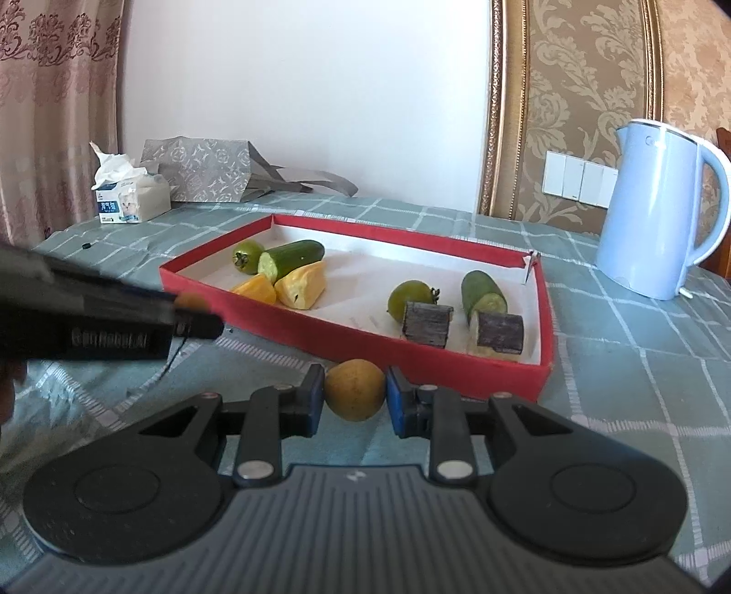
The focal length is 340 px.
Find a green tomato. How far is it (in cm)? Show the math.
Pixel: (417, 291)
Edge pixels: (387, 311), (429, 287)
Span in pixels = sqrt((429 - 387)^2 + (311 - 287)^2) = 48 px
Actual span: about 3.7 cm
Distance = focal length * actual span / span in pixels = 340 * 3.7 / 48 = 26.2 cm
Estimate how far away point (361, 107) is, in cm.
73.5
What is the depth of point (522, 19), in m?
0.456
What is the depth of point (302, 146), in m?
0.822
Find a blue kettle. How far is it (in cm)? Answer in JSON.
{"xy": [643, 234], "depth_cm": 32.0}
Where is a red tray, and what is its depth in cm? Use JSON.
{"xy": [366, 258], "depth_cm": 37.0}
